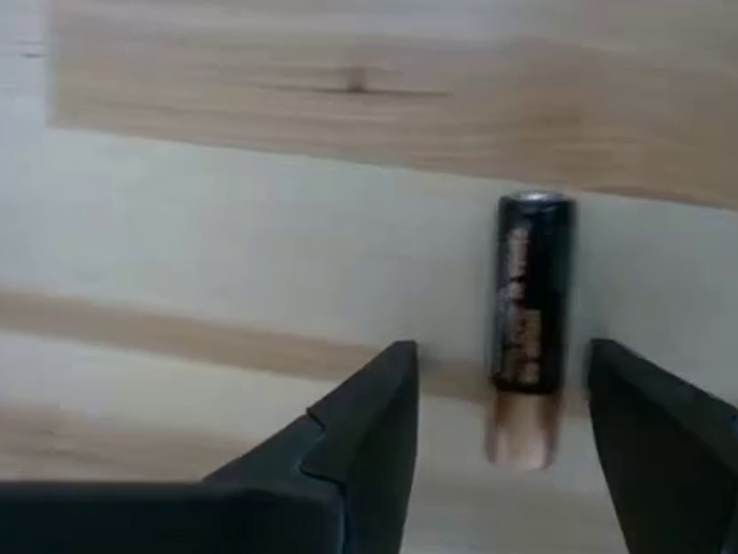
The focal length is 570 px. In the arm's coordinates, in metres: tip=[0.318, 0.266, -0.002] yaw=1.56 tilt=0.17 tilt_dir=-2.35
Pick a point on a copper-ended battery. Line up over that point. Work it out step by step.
Copper-ended battery: at (535, 212)
Where the gripper would land: (502, 367)
Offset right in the picture ≈ 0.005 m
Offset up in the picture ≈ 0.031 m
Picture right, in the arm's axes = (cos(yaw), sin(yaw)) = (cos(1.56), sin(1.56)) = (0.011, 1.000)
Picture up, in the arm's axes = (-sin(yaw), cos(yaw)) = (-1.000, 0.011)
Move = offset right × picture right + offset up × picture up = 0.005 × (0.011, 1.000) + 0.031 × (-1.000, 0.011) = (-0.031, 0.005) m
Goal = tip + move = (0.318, 0.266) + (-0.031, 0.005) = (0.287, 0.271) m
Distance to move = √((-0.031)² + 0.005²) = 0.031 m
Lined up before moving (within 0.02 m)? 0.031 ≥ 0.02, so no
